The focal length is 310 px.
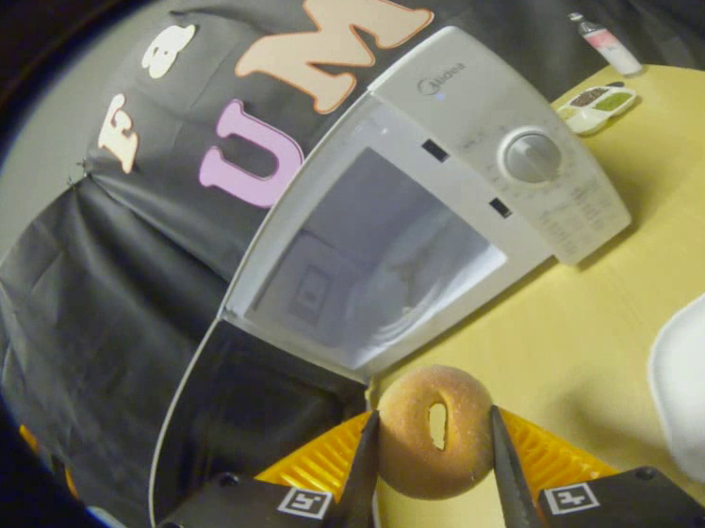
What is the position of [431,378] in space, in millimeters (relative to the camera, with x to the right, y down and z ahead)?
(35, 61, 128)

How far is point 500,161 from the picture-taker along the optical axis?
0.17m

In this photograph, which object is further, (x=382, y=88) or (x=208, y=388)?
(x=208, y=388)

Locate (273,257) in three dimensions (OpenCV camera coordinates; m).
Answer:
(-0.081, -0.008, 0.302)

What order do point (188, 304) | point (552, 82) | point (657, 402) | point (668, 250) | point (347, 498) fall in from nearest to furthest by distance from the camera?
1. point (347, 498)
2. point (657, 402)
3. point (668, 250)
4. point (552, 82)
5. point (188, 304)

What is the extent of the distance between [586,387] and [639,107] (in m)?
0.46

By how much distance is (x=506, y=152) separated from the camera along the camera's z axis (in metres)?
0.17

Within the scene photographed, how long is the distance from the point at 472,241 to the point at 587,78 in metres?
0.55

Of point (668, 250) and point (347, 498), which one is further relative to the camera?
point (668, 250)

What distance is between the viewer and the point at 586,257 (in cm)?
22.4

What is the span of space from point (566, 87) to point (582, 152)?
0.51 m

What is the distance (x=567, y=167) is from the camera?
0.16m

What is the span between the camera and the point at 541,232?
0.20 m

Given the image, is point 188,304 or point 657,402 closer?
point 657,402

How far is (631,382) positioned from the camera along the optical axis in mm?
123

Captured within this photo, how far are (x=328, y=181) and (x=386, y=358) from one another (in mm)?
287

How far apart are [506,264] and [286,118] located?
58.0 centimetres

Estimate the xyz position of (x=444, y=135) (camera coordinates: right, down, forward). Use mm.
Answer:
(53, -96, 173)

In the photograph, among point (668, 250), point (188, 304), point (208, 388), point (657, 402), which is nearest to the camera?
point (657, 402)

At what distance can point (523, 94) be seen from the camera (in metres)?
0.14

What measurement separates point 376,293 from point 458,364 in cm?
20.2

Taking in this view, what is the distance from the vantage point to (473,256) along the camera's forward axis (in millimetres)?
316

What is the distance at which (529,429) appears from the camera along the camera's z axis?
0.09 m
